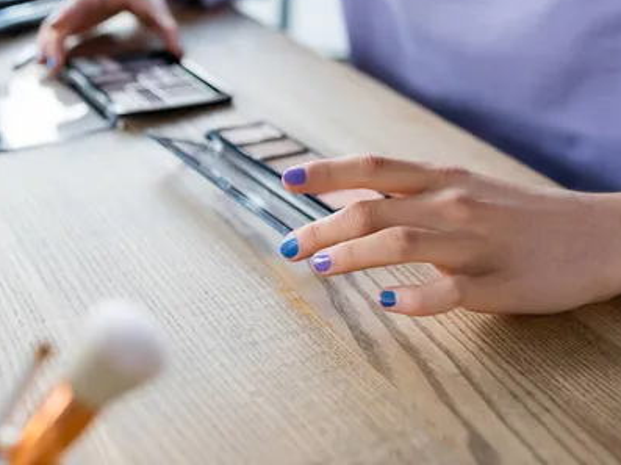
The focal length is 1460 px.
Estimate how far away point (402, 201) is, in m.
0.73
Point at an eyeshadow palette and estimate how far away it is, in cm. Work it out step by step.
Pixel: (260, 173)
Opposite edges: (150, 135), (379, 198)
Apparent span = sqrt((379 - 150)^2 + (198 - 135)^2) = 238 px
Real span ≈ 13.6 cm
Depth = focal length * real span / apparent span = 1460 * 13.6 / 238 = 83.4 cm
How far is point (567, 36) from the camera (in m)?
0.92
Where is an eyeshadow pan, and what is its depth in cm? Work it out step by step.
Pixel: (274, 149)
Opposite edges: (243, 149), (304, 147)
Apparent span = sqrt((304 - 243)^2 + (149 - 147)^2) = 61 px
Real span ≈ 3.6 cm
Depth = focal length * real span / apparent span = 1460 * 3.6 / 61 = 86.2 cm
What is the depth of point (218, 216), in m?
0.80
